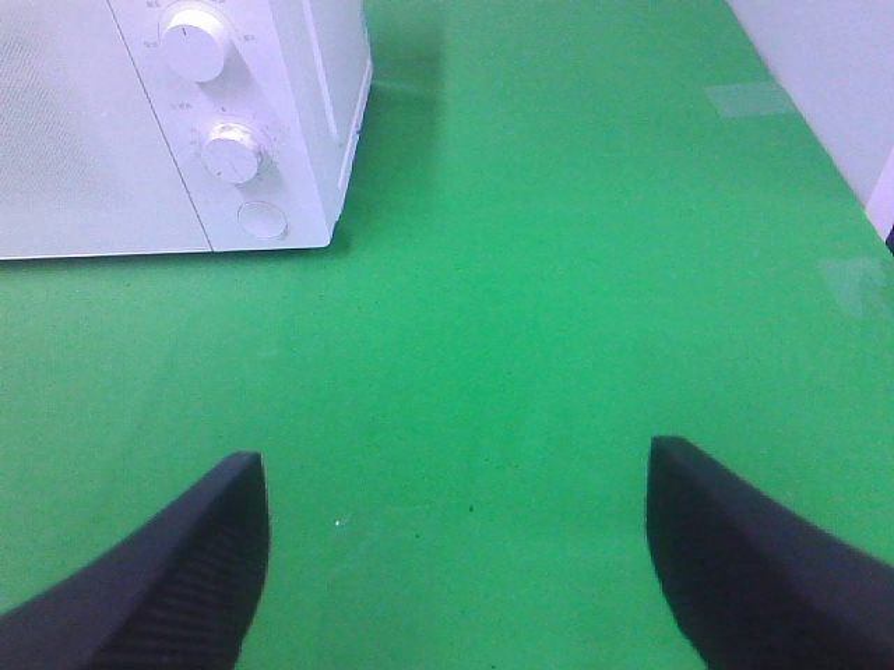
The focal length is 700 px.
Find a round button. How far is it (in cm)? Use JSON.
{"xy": [266, 222], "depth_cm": 51.4}
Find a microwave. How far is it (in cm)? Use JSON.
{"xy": [185, 124], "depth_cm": 45.5}
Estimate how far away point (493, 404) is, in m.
0.44
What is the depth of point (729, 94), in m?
0.67
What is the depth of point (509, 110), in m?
0.67
